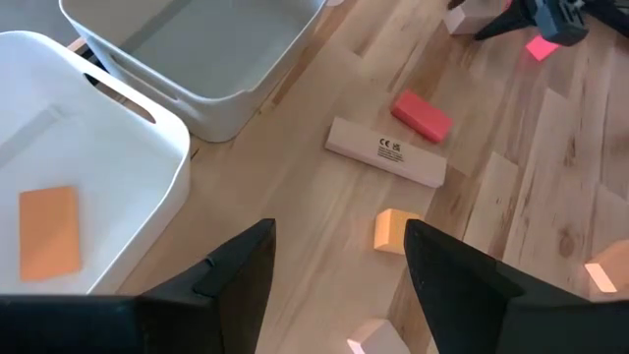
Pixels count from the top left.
Using a depth slice that isolates whichever of the orange block at (x=49, y=220) and the red block at (x=414, y=111) is nearer, would the slice exclude the red block at (x=414, y=111)?
=> yes
Suppose a camera move to centre the orange block at (x=49, y=220) is too small. Which side of centre will the orange block at (x=49, y=220) still be on, left or right?
=> left
A point one quarter of the way from the orange block at (x=49, y=220) toward the red block at (x=414, y=111) lies on which side of the orange block at (x=49, y=220), right or left?
=> right
In normalised coordinates running from -1 at the right edge to +1 at the left edge, is the white bin at (x=203, y=53)'s horizontal coordinate negative or positive?
=> positive
